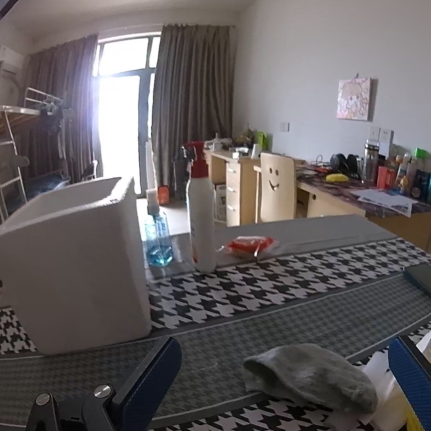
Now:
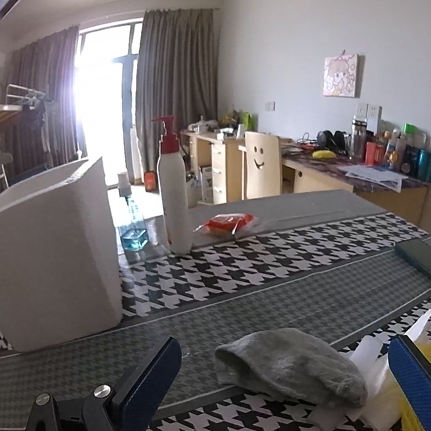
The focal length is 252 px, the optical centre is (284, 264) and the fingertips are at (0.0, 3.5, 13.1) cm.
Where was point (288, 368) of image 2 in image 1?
[309, 378]
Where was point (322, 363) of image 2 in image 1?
[339, 373]
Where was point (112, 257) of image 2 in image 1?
[140, 272]
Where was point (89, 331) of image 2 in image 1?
[119, 339]
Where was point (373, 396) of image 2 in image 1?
[382, 403]
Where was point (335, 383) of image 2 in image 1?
[351, 390]
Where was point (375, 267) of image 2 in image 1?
[385, 290]
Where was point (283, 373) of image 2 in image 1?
[306, 381]
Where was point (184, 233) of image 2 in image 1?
[210, 252]
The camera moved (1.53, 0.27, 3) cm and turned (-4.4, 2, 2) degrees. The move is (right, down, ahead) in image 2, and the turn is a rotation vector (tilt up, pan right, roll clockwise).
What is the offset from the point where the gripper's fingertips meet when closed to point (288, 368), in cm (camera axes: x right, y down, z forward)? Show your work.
Match in image 1: (309, 378)
Lens distortion: too large to triangulate
Depth by eye ≈ 18.0 cm
Right of the camera ≈ 0.3 cm
Down from the camera ≈ 7.9 cm
From the fingertips = (right, down, depth) − fingertips = (0.3, 7.9, 18.0) − (0.0, 3.5, 13.1) = (0.3, 4.4, 4.9) cm
Would the fingertips close on that exact spot? no
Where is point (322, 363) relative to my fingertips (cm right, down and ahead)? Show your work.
Match in image 1: (339, 373)
Lens distortion: too large to triangulate
Depth by eye ≈ 18.0 cm
Right of the camera ≈ 3.0 cm
Down from the camera ≈ 7.5 cm
From the fingertips = (right, down, depth) − fingertips = (3.0, 7.5, 18.0) − (0.0, 3.5, 13.1) = (3.0, 4.0, 4.9) cm
Would the fingertips close on that exact spot? no
